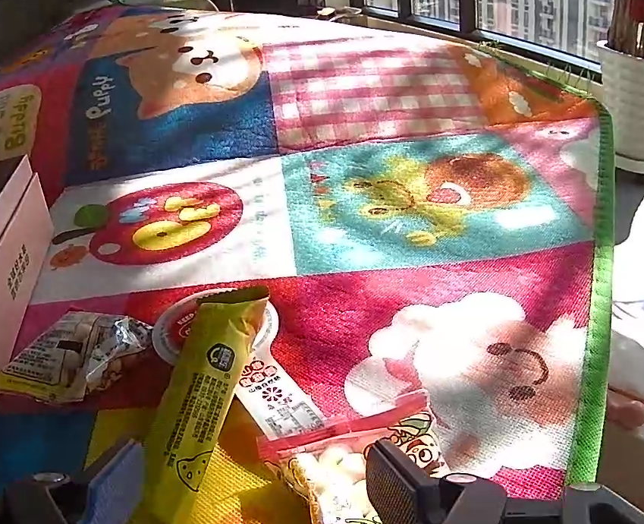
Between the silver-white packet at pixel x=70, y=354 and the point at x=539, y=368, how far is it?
~225 mm.
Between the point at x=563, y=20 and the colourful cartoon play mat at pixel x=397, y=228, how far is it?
~2484 mm.
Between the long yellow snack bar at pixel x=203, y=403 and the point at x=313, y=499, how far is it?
~60 mm.
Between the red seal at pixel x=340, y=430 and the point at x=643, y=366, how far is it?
~388 mm.
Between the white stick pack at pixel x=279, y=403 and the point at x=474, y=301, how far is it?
~129 mm.
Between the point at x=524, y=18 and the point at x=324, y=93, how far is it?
~2528 mm.
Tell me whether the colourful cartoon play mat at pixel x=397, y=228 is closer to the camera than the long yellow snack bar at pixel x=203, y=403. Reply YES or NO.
NO.
